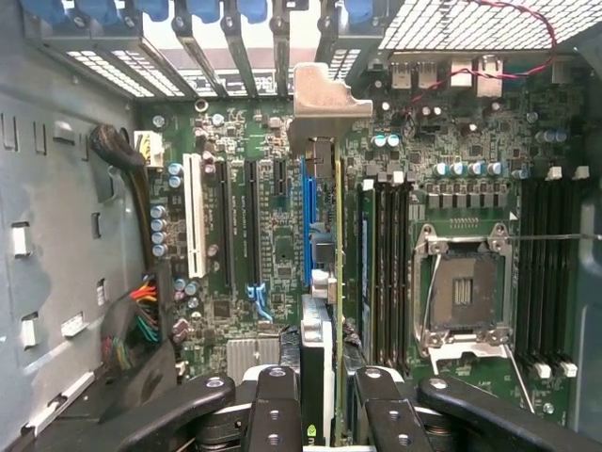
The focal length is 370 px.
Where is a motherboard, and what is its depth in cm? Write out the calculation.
Location: (456, 181)
Endpoints: (153, 254), (575, 247)
Size in pixels = √((575 - 153)² + (254 - 247)²) = 422 px
Real size ≈ 31.3 cm
Distance = focal length × real size / size in pixels = 370 × 31.3 / 422 = 27.4 cm
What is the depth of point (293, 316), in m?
0.278
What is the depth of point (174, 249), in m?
0.268
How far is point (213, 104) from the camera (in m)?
0.260
